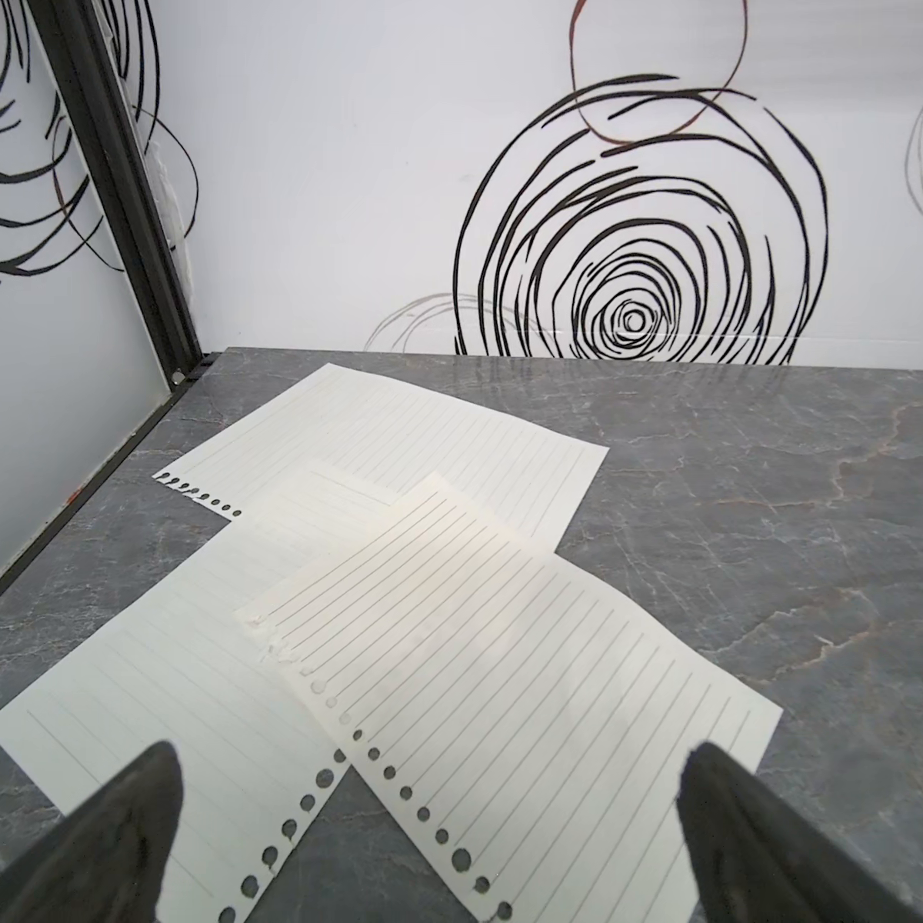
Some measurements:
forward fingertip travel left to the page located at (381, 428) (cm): 28.6
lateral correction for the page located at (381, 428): left
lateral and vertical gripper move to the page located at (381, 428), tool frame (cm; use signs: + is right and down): -3.9, 5.9
